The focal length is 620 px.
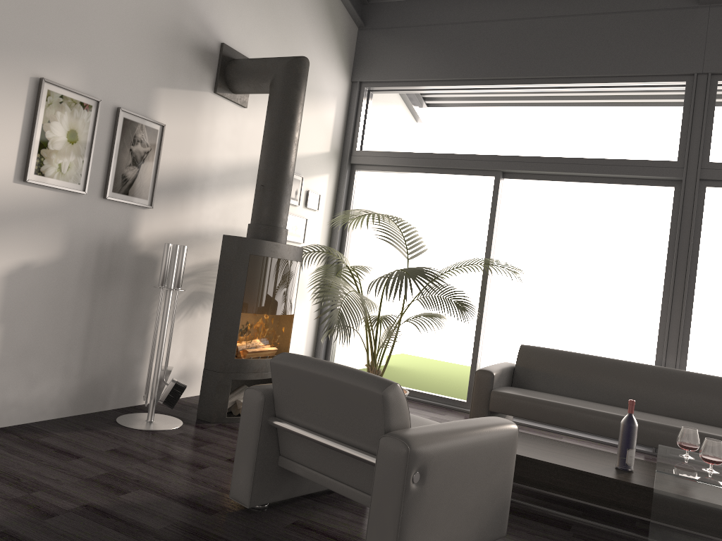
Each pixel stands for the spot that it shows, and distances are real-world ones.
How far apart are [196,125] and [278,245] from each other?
1.08 meters

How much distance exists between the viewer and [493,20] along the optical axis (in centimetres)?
586

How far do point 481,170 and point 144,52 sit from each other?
10.4 feet

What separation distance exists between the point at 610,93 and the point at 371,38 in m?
2.74

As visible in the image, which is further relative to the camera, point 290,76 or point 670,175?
point 670,175

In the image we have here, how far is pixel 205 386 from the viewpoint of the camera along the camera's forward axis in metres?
4.14

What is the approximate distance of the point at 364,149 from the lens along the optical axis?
6.58 m

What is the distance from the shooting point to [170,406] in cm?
386

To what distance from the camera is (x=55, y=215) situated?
3.58 meters

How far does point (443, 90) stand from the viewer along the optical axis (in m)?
6.20

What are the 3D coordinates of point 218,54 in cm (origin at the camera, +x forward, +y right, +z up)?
(467, -106, 143)

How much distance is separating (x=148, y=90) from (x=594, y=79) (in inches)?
146

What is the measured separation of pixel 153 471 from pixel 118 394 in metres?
1.23

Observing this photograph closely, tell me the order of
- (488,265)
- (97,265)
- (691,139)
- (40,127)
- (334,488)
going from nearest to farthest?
(334,488), (40,127), (97,265), (691,139), (488,265)

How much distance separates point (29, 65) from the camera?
3355 millimetres

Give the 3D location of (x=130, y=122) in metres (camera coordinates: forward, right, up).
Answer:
(3.98, -1.47, 0.79)

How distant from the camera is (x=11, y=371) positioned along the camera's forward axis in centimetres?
344

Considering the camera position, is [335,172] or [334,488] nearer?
[334,488]

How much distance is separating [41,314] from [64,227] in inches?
20.2

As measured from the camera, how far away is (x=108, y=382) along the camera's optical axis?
405 centimetres

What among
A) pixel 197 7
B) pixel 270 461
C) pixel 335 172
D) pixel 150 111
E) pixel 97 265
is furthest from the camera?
pixel 335 172

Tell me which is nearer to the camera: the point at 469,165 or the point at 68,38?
the point at 68,38

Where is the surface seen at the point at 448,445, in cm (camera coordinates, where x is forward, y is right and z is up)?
(234, 33, -75)
